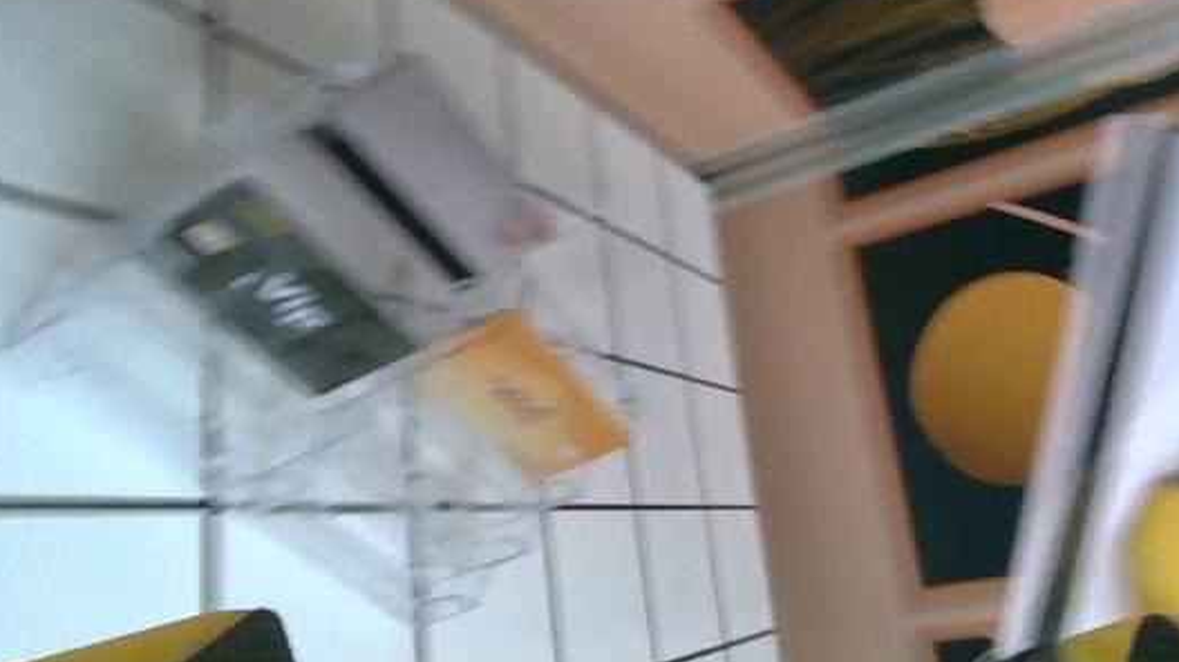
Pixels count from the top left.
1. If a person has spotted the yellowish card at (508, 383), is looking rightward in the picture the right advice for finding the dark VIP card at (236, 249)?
no
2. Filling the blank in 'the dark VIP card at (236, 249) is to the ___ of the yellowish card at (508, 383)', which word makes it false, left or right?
right
